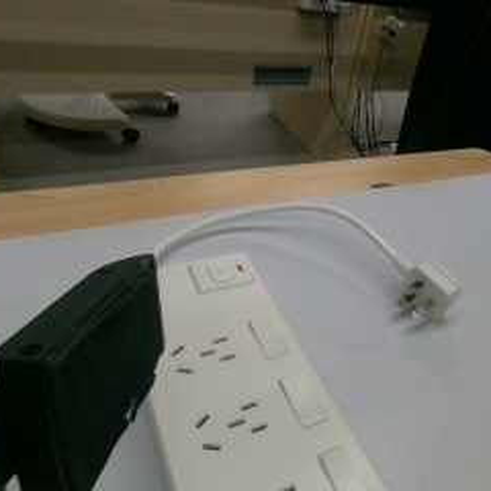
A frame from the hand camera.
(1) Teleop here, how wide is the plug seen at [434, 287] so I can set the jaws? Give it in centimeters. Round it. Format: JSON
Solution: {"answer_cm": 4}
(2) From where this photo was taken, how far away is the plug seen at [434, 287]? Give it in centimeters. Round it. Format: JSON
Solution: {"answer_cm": 31}
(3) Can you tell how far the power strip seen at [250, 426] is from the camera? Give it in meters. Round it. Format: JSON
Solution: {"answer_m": 0.21}
